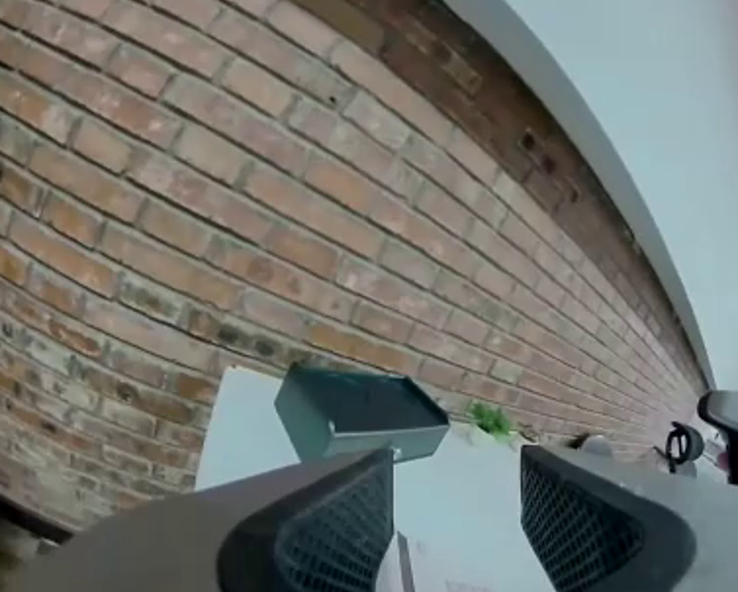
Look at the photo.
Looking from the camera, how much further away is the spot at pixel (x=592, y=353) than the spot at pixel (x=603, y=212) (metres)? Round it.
0.16 meters.

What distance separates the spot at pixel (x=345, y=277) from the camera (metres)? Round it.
0.51 meters.

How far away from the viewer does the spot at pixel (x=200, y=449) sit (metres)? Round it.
0.54 meters.

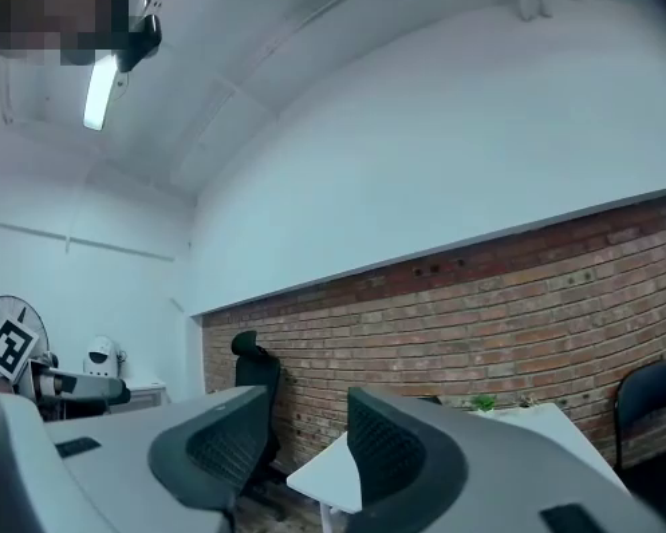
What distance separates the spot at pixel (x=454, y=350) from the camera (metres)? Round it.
0.76 meters.

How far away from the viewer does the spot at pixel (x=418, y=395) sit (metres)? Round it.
0.78 meters.

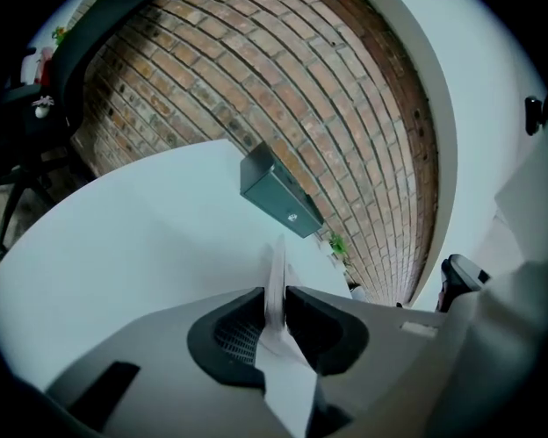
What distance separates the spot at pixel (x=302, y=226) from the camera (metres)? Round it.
0.34 meters.

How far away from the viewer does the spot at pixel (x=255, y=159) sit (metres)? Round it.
0.26 meters.

